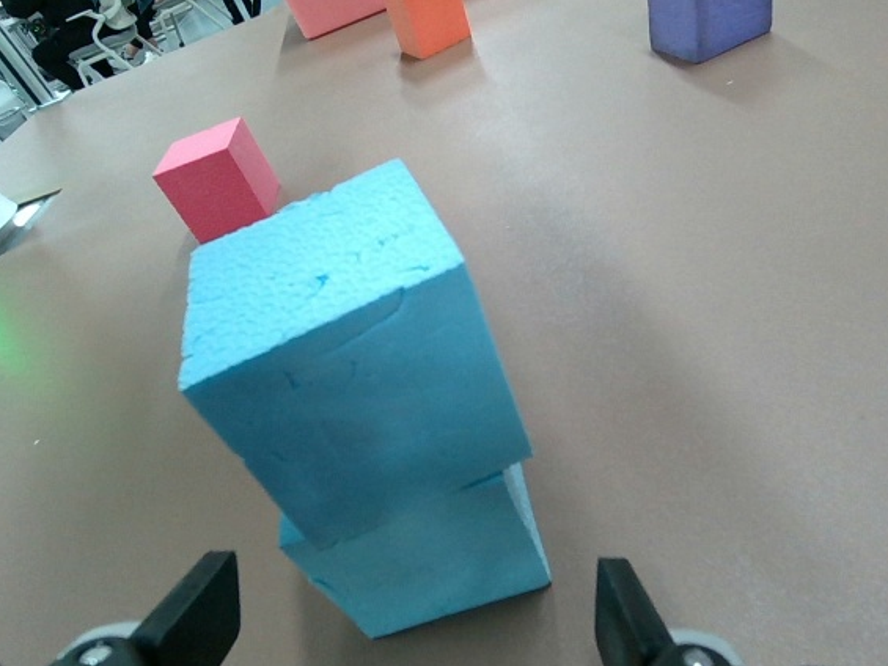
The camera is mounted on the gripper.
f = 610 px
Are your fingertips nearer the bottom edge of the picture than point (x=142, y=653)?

no

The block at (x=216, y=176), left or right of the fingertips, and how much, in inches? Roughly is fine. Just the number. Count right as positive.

-6

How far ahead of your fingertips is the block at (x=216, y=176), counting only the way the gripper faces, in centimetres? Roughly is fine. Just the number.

28

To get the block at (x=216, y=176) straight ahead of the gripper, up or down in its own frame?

up

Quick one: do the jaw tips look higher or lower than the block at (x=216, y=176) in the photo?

lower

